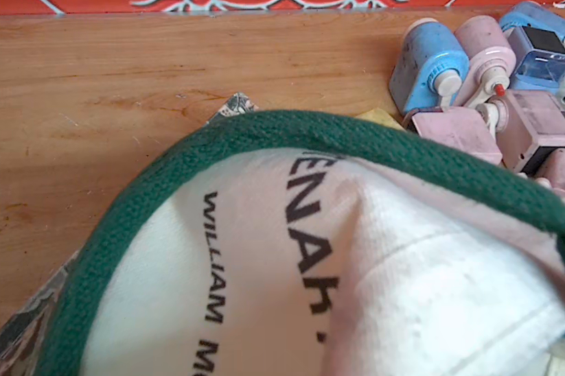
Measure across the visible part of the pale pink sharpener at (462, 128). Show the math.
True size ≈ 7.3 cm
Edge pixels: (418, 112), (495, 140)
Apparent size = √((495 - 418)² + (140 - 112)²) = 82 px
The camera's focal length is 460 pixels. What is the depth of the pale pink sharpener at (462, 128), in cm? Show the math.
Distance = focal length × true size / apparent size = 460 × 7.3 / 82 = 41.0 cm
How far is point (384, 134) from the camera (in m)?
0.12
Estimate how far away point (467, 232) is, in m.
0.10
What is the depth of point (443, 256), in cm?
9.5
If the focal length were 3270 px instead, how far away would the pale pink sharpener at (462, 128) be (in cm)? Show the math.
Distance = focal length × true size / apparent size = 3270 × 7.3 / 82 = 291.1 cm
